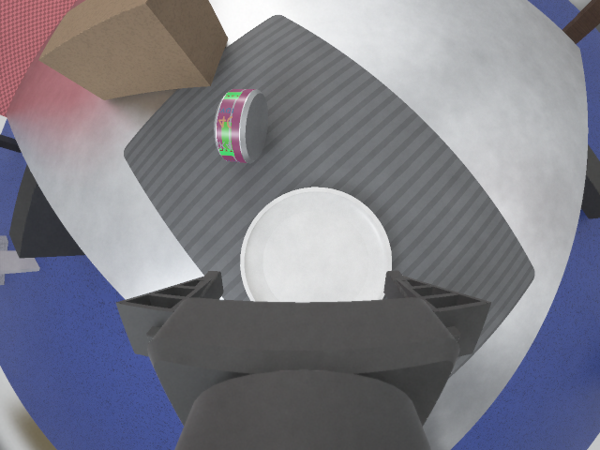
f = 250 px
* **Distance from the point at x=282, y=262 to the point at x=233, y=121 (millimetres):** 165mm
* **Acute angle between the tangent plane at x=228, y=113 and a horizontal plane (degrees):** 8 degrees
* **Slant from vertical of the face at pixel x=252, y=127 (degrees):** 0 degrees
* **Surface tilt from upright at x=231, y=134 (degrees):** 54 degrees
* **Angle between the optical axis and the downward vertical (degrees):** 6 degrees
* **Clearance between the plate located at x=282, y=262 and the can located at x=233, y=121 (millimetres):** 50mm
